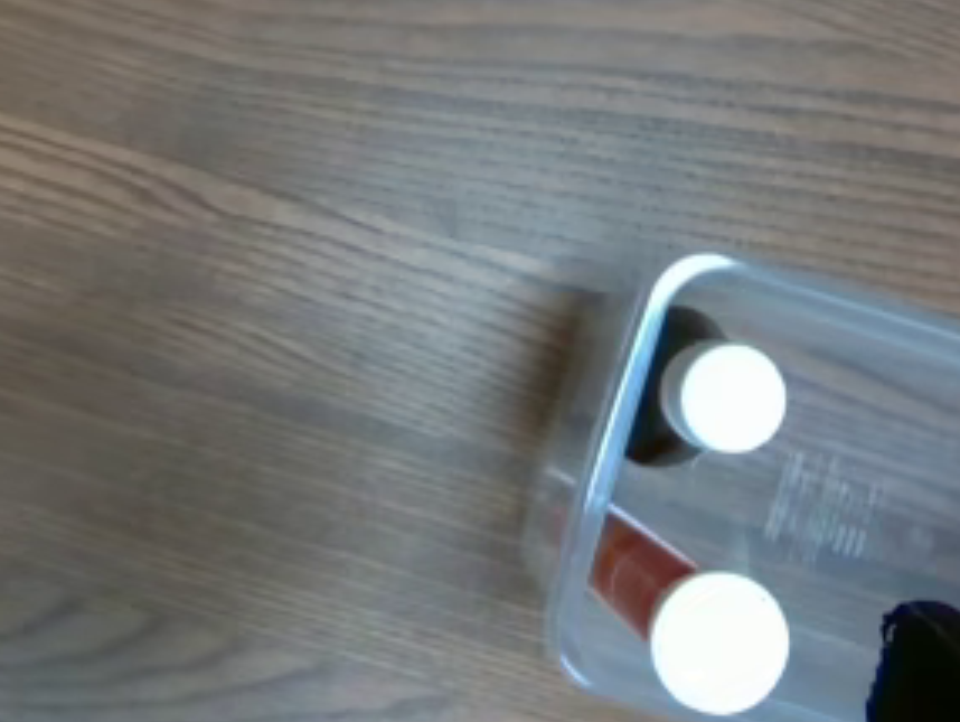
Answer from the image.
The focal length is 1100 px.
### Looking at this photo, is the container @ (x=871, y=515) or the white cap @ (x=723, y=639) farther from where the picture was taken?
the container

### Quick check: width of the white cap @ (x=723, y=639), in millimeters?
33 mm

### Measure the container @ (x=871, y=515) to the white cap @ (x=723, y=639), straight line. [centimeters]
18 cm

